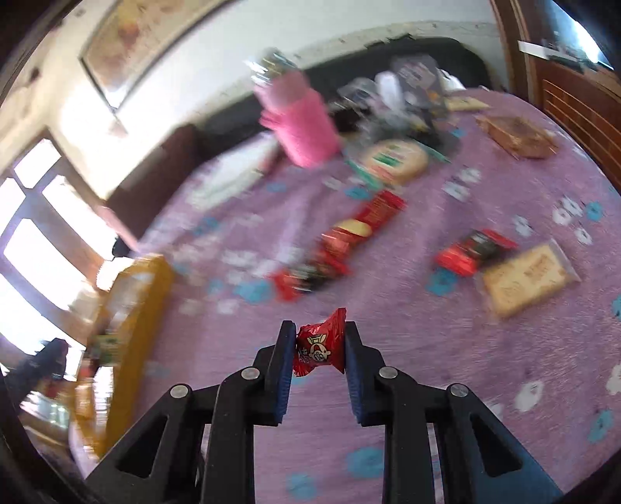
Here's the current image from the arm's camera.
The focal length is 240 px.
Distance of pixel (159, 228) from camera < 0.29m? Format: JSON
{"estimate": false}
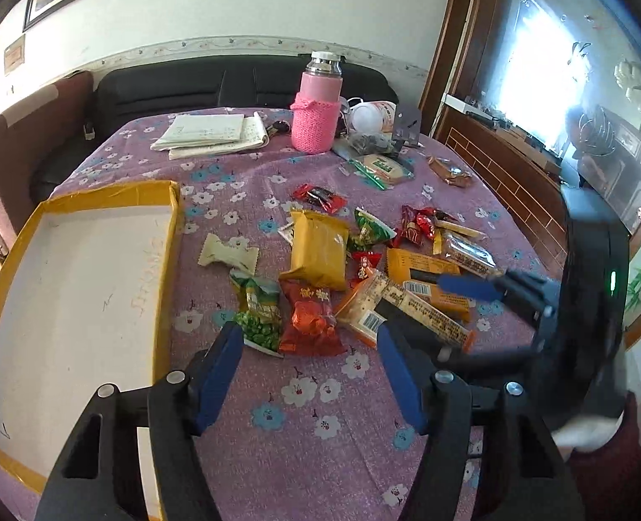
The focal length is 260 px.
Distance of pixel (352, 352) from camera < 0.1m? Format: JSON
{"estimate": false}
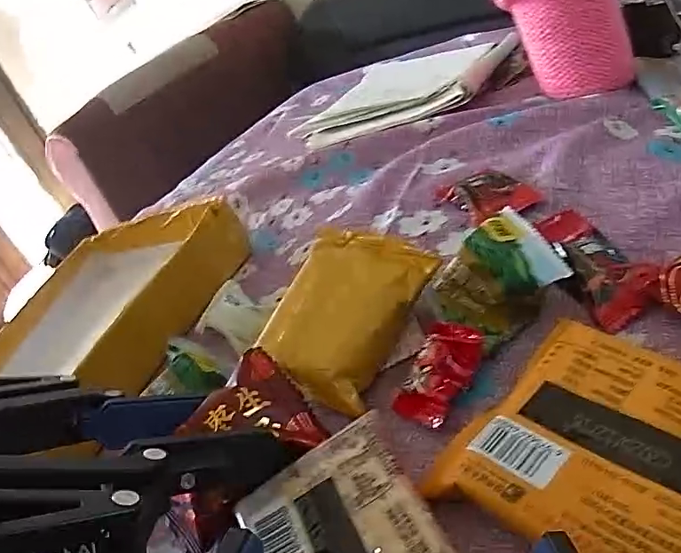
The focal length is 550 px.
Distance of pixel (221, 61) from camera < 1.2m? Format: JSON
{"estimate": false}
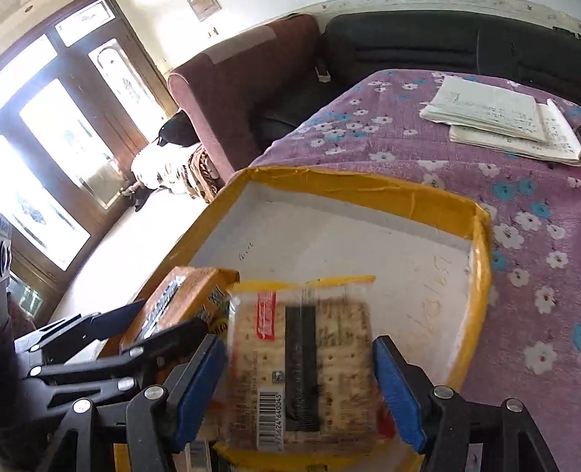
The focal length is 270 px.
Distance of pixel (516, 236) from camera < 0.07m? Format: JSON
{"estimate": false}
